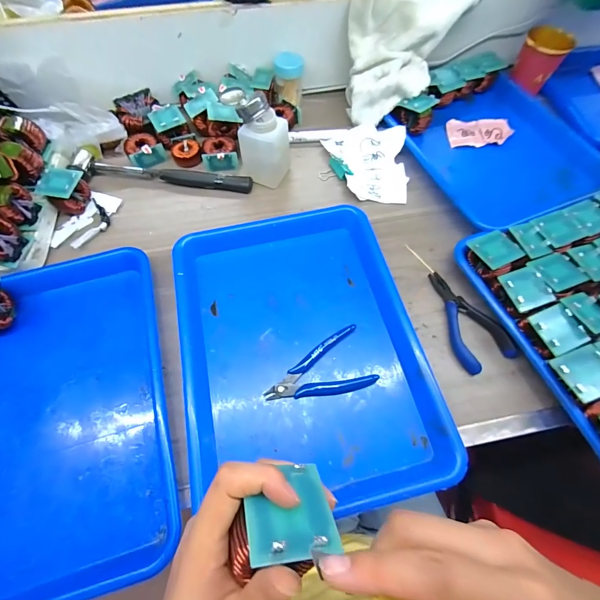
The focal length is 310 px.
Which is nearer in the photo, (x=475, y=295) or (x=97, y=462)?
(x=97, y=462)

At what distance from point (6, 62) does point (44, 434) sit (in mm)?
522

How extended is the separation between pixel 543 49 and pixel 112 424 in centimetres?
82.0

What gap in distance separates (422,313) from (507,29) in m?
0.528

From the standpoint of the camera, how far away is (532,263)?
36.3 centimetres

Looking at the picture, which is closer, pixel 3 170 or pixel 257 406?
pixel 257 406

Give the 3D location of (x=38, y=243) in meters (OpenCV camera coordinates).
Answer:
(-0.337, -0.073, 0.406)

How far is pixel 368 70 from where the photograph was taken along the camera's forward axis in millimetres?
495

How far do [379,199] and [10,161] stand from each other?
0.478 metres

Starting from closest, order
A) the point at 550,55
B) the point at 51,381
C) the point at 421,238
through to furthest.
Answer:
the point at 51,381 → the point at 421,238 → the point at 550,55

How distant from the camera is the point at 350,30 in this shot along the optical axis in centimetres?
48.0

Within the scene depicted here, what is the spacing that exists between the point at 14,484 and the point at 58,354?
0.128 meters

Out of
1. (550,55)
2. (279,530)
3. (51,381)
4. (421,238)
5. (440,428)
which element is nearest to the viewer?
(279,530)

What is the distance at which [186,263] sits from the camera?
1.272 ft

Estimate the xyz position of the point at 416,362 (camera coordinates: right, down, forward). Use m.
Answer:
(0.124, 0.067, 0.335)

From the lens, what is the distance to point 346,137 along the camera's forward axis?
0.510 meters

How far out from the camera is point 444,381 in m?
0.351

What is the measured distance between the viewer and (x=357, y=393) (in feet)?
1.124

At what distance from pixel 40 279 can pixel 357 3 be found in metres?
0.569

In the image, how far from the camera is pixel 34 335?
368 mm

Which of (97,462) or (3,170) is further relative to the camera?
(3,170)

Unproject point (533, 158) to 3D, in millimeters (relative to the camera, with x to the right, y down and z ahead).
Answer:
(366, -221, 494)

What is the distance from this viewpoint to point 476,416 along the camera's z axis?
0.333 meters
